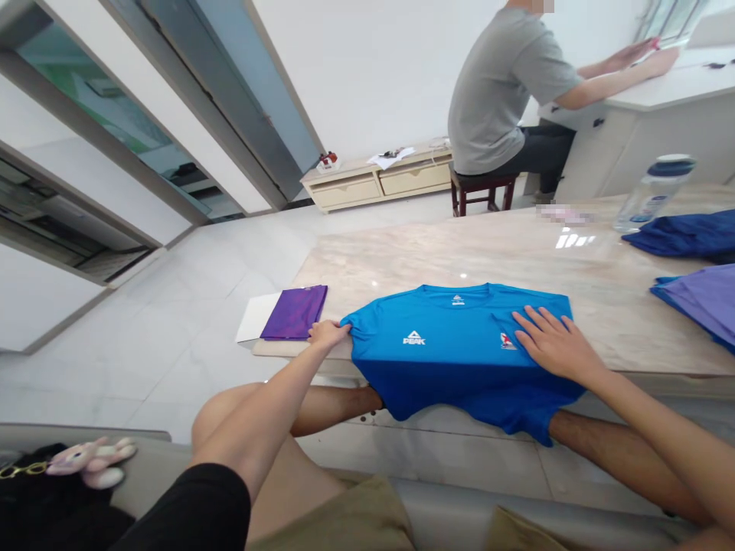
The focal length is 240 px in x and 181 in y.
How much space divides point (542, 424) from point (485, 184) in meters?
1.256

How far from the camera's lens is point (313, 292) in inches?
30.63

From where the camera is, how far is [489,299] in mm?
581

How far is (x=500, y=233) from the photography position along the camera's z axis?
0.803m

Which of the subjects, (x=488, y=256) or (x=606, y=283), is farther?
(x=488, y=256)

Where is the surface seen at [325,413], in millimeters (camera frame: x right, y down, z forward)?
(-90, 388, 503)

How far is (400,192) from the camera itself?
2.017 meters

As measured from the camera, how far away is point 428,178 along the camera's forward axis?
1.835 m

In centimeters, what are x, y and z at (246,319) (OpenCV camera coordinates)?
(-63.1, 30.9, 124.2)

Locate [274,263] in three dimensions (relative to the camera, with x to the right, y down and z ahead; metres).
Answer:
(-0.749, -0.124, 1.927)

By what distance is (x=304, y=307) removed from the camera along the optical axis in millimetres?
735

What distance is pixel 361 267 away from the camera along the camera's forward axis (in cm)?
83.1

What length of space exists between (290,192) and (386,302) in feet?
9.675

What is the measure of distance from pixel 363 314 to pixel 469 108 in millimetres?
1068

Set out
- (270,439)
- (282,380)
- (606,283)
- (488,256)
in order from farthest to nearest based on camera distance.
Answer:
(488,256) → (606,283) → (282,380) → (270,439)

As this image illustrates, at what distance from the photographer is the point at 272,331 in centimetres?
68.5

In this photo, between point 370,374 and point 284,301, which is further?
point 284,301

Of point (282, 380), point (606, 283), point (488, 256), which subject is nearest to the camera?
point (282, 380)

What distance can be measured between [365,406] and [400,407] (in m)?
0.124

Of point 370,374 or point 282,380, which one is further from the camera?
point 370,374

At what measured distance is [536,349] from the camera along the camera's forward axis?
1.459 feet

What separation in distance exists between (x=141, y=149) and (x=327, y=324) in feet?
25.856

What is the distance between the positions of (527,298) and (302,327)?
582 millimetres
